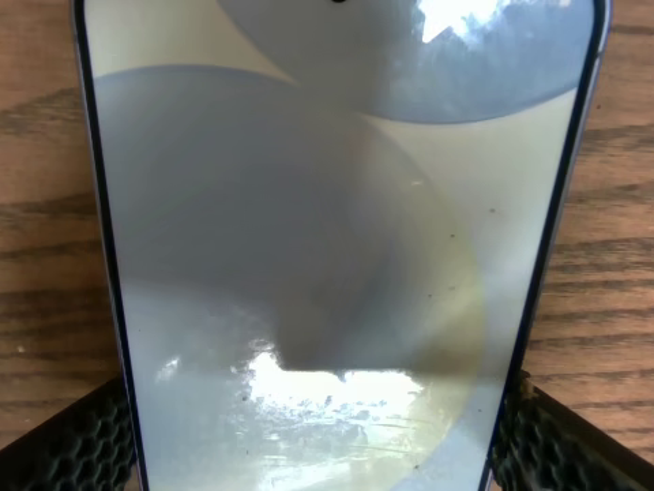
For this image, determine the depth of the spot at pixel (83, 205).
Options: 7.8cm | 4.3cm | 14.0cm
7.8cm
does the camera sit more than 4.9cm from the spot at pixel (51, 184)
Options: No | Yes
Yes
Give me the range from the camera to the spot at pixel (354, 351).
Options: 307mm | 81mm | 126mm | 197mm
81mm
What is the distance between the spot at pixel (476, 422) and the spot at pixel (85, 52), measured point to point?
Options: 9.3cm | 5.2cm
9.3cm
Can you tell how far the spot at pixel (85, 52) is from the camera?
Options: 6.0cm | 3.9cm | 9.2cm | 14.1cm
6.0cm
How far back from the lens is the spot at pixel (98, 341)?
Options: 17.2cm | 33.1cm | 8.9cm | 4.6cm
8.9cm
